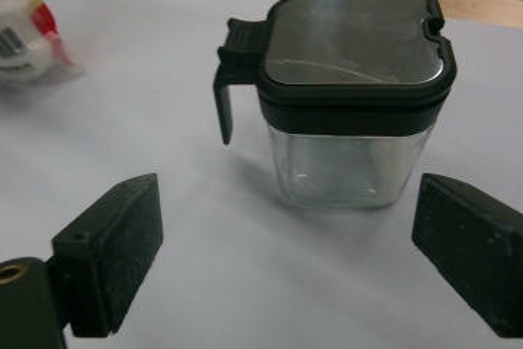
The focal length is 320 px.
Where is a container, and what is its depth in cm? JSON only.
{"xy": [347, 61], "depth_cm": 11.8}
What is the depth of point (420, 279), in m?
0.15
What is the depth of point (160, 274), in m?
0.18
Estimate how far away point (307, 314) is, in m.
0.15
